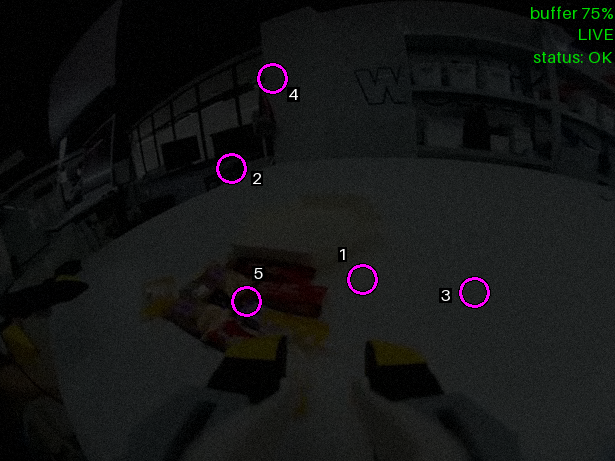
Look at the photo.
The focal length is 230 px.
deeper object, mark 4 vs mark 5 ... Mark 4
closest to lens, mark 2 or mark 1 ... Mark 1
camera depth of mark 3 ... 17.5 cm
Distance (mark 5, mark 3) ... 21.9 cm
